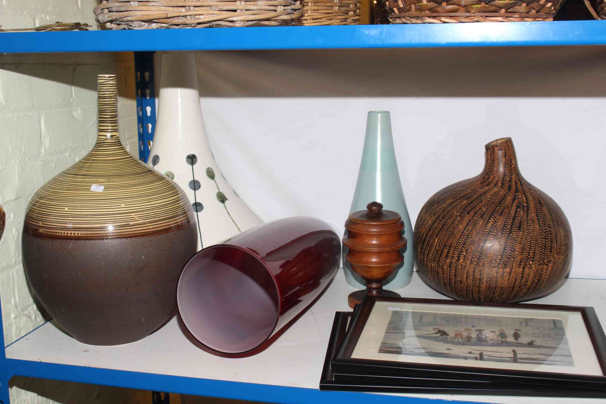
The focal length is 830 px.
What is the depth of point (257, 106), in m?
1.655
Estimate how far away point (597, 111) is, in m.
1.513
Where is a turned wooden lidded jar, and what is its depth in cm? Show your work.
Location: (373, 247)
Opposite edges: (369, 293), (377, 201)
Apparent size = √((377 − 369)² + (293 − 201)²) = 92 px
Actual size ≈ 15.1 cm
Distance = focal length × actual size ÷ apparent size = 830 × 15.1 ÷ 92 = 136.2 cm
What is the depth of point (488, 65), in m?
1.537
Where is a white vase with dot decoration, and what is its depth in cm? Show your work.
Location: (194, 154)
Opposite edges: (162, 55), (223, 239)
Apparent size = √((223 − 162)² + (239 − 55)²) = 194 px
Actual size ≈ 34.9 cm
Distance = focal length × actual size ÷ apparent size = 830 × 34.9 ÷ 194 = 149.3 cm
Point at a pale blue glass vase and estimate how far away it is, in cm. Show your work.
Location: (382, 192)
Opposite edges: (376, 111), (388, 289)
Apparent size = √((388 − 376)² + (289 − 111)²) = 178 px
Actual size ≈ 32.2 cm
Distance = focal length × actual size ÷ apparent size = 830 × 32.2 ÷ 178 = 150.1 cm
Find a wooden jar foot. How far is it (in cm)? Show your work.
Location: (364, 292)
Opposite edges: (347, 298), (398, 294)
Apparent size = √((398 − 347)² + (298 − 294)²) = 51 px
Actual size ≈ 9.1 cm
Distance = focal length × actual size ÷ apparent size = 830 × 9.1 ÷ 51 = 148.1 cm
